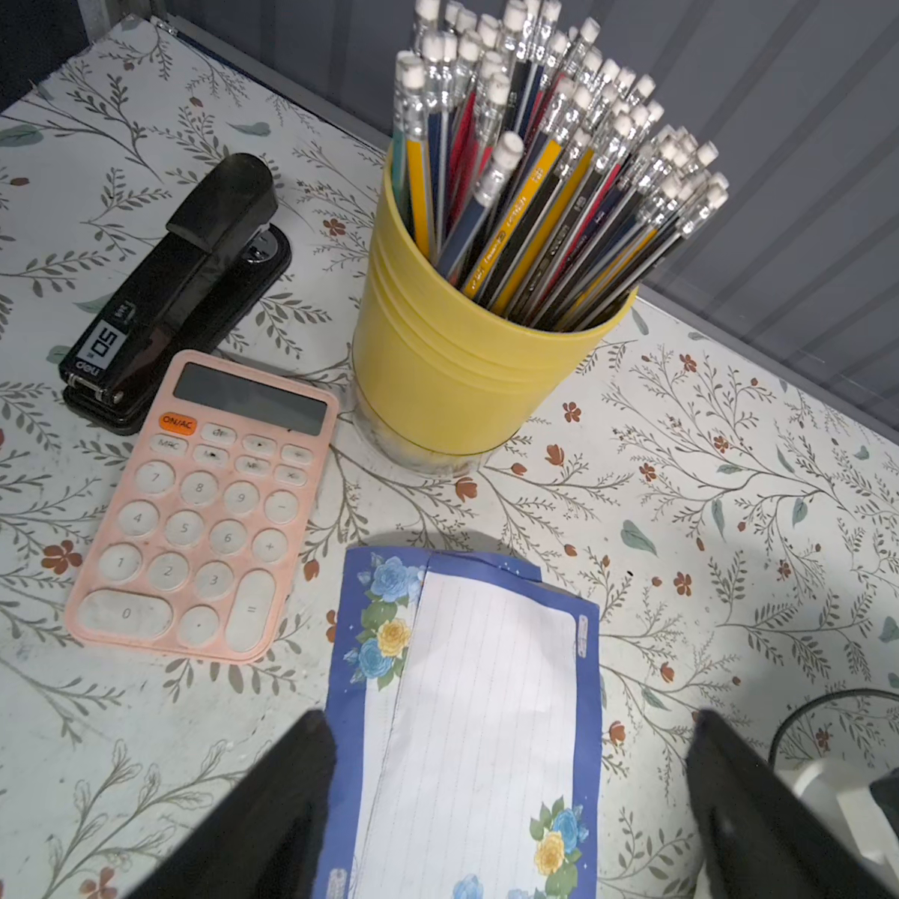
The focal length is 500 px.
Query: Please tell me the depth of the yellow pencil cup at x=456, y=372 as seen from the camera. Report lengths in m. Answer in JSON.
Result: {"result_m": 0.206}
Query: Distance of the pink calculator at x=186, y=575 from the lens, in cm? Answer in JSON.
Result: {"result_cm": 23.5}
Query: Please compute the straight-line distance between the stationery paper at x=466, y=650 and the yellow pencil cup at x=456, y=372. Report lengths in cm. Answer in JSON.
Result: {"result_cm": 14.8}
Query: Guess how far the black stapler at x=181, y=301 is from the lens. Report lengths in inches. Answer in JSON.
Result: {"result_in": 10.0}
